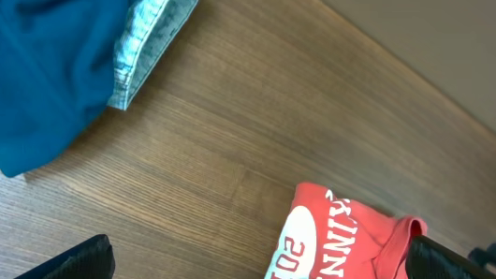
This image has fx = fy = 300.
* **the red cloth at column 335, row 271 in-plane end effector correction:** right: 3.2 inches; down: 8.1 inches
